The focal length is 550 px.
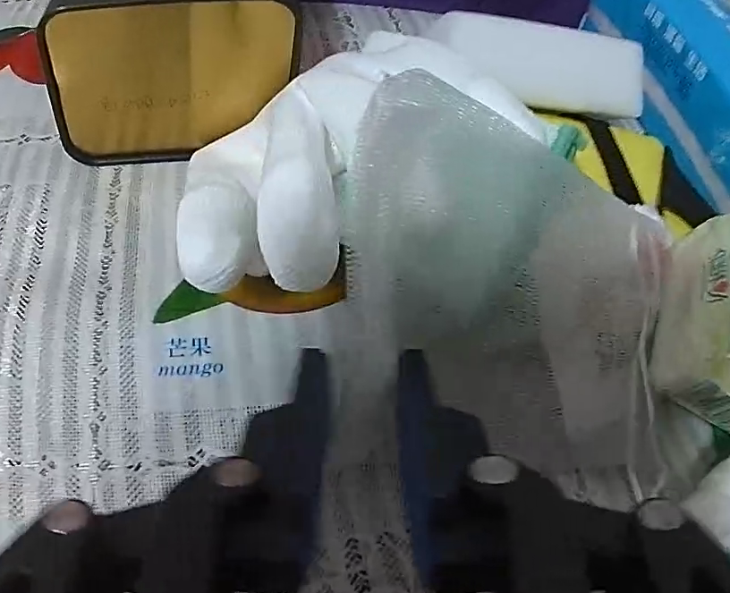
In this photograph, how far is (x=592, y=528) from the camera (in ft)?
0.24

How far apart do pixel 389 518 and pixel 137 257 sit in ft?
0.33

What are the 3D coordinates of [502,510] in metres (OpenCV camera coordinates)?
(0.019, 0.031, 0.073)

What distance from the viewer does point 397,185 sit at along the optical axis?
106 millimetres

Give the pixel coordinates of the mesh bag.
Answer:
(459, 223)

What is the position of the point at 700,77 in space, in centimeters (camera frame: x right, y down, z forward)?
(14.4, -8.8, 18.7)

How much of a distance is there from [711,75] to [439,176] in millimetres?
161

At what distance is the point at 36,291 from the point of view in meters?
0.14

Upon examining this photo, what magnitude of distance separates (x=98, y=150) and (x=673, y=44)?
9.52 inches

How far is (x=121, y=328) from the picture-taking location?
0.14 metres

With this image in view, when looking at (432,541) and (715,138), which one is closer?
(432,541)

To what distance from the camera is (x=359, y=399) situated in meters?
0.14

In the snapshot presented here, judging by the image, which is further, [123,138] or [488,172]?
[123,138]

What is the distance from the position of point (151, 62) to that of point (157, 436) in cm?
10.5

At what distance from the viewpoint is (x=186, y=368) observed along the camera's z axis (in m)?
0.14

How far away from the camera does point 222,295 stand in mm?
151

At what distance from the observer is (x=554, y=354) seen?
140 mm

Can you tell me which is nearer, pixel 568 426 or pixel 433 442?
pixel 433 442
